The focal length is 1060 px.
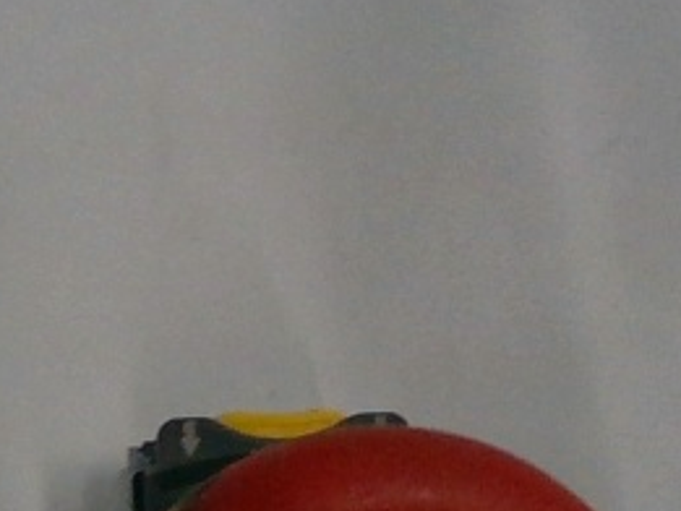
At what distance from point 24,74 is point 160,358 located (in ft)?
0.145

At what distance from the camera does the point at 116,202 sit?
0.144m

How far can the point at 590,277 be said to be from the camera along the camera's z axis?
0.158 m

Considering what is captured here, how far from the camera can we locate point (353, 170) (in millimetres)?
153

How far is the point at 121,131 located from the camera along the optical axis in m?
0.147

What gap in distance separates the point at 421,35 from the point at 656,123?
0.038 m

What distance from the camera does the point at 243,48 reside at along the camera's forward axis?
0.154 metres

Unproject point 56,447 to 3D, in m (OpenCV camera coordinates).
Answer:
(-0.037, 0.025, 0.134)

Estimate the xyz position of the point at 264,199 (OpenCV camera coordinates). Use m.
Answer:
(-0.011, -0.008, 0.149)

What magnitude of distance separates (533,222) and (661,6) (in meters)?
0.042

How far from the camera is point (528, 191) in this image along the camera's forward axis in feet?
0.521

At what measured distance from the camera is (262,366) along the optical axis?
14.3cm

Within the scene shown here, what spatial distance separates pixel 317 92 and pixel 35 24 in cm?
4.1

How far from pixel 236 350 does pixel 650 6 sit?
8.5 cm

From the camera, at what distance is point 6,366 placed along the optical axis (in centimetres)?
13.5

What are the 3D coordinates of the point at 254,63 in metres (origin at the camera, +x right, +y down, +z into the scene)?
(-0.013, -0.027, 0.153)

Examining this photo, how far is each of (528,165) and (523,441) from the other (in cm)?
4.1

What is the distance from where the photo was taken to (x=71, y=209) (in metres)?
0.142
